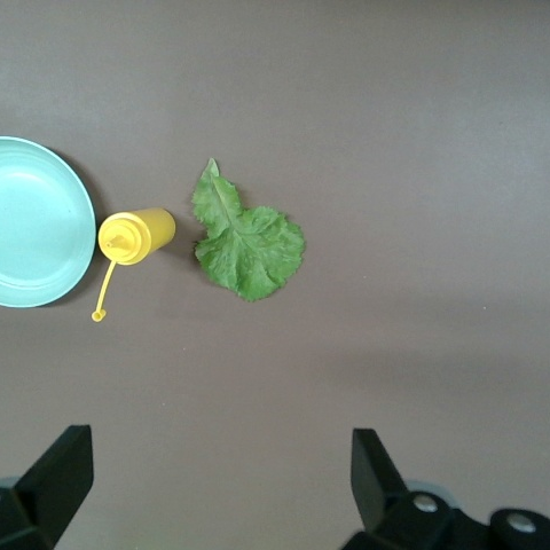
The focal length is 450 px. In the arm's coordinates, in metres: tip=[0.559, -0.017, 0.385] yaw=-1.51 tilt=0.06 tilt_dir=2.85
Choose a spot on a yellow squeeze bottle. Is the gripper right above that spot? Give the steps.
Yellow squeeze bottle: pixel (131, 235)
Going straight down, the gripper lands at: (249, 271)
Offset right in the picture ≈ -0.100 m
Offset up in the picture ≈ 0.056 m
Picture right, in the arm's axes = (cos(yaw), sin(yaw)) = (cos(-1.51), sin(-1.51)) = (0.061, -0.998)
Picture up, in the arm's axes = (-sin(yaw), cos(yaw)) = (0.998, 0.061)
Move = offset right × picture right + offset up × picture up = -0.100 × (0.061, -0.998) + 0.056 × (0.998, 0.061) = (0.050, 0.103) m
Target = tip + move = (0.559, -0.017) + (0.050, 0.103) = (0.609, 0.086) m
Length of the move = √(0.050² + 0.103²) = 0.114 m
Lined up (within 0.02 m)? 0.114 ≥ 0.02, so no
